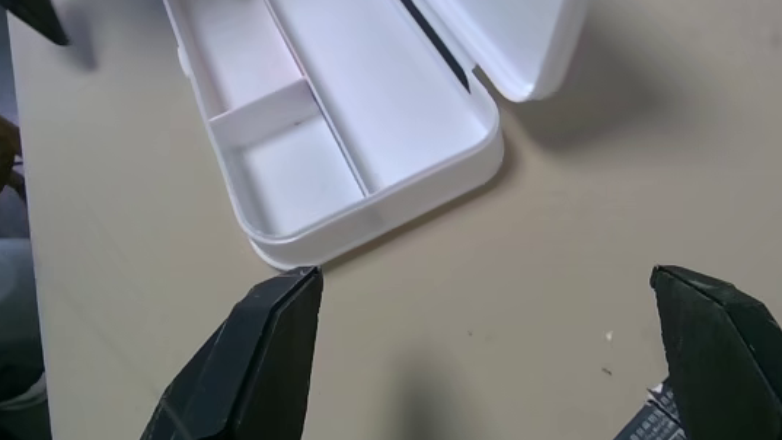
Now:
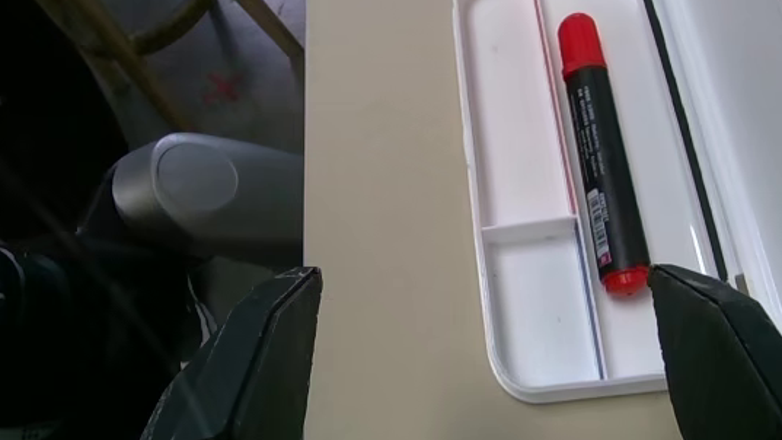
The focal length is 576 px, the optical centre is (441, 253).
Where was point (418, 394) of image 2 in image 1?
[177, 308]
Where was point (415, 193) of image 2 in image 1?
[147, 130]
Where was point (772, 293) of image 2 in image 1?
[503, 63]
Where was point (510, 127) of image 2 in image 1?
[234, 45]
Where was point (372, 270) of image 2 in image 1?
[107, 212]
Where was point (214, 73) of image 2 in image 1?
hidden
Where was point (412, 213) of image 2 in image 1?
[146, 148]
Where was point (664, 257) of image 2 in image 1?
[407, 90]
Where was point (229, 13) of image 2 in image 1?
hidden
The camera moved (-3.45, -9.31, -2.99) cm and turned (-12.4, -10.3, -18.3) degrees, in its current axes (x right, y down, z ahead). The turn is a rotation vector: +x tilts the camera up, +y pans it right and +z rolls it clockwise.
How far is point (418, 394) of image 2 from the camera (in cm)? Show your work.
Same point in image 1: (177, 308)
Lens distortion: small
With the camera's turn undone = (177, 308) rotated by (12.4, 10.3, 18.3) degrees = (305, 119)
Parallax in y = 119 - 394 = -275 px
Pixels from centre = 119 - 253 = -134 px
Depth = (focal length * move down - pixels from centre * move ahead) / parallax = (576 * (-9.31) - (-134) * (-2.99)) / (-275) = (-5362.56 - 400.66) / (-275) = -5763.22 / (-275) = 21.0 cm
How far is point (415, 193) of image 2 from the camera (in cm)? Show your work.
Same point in image 1: (147, 130)
Lens distortion: small
With the camera's turn undone = (147, 130) rotated by (12.4, 10.3, 18.3) degrees = (320, -68)
Parallax in y = -68 - 193 = -261 px
Pixels from centre = -68 - 253 = -321 px
Depth = (focal length * move down - pixels from centre * move ahead) / parallax = (576 * (-9.31) - (-321) * (-2.99)) / (-261) = (-5362.56 - 959.79) / (-261) = -6322.35 / (-261) = 24.2 cm
